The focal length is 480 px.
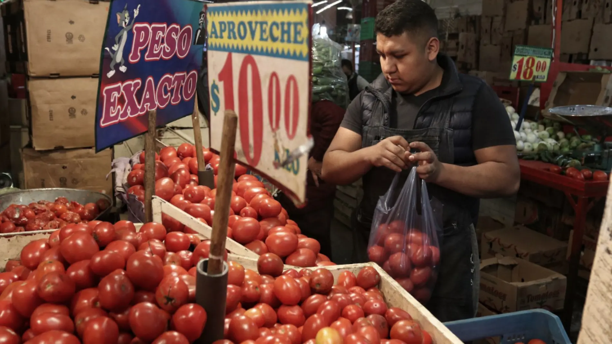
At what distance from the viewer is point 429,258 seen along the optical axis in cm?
204

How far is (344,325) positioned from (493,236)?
3.27 m

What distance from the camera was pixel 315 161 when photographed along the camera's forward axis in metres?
3.94

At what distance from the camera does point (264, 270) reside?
1783 millimetres

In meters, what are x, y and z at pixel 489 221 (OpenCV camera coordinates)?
(1.92, 0.52, 5.00)

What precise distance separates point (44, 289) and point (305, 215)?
263 centimetres

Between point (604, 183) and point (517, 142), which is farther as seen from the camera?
point (517, 142)

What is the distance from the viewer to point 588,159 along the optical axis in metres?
4.12

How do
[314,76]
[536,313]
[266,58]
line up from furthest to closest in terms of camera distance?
[314,76] > [536,313] > [266,58]

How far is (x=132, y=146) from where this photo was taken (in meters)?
5.00

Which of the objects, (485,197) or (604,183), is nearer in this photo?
(485,197)

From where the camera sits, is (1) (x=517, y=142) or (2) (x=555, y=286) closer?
(2) (x=555, y=286)

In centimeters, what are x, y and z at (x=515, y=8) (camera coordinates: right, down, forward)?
(279, -218, 639)

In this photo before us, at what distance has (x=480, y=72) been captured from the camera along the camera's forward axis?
6730mm

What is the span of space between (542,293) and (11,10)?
196 inches

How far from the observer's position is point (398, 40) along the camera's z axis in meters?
2.13

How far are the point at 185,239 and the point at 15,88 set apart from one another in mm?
5856

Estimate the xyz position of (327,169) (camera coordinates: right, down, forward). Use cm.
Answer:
(11, -1, 249)

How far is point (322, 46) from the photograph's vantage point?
16.1 feet

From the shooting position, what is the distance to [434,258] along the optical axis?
2041 millimetres

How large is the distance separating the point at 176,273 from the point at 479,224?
4.16 m

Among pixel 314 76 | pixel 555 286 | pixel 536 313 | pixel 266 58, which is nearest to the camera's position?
pixel 266 58

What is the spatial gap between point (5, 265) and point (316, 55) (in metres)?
3.47
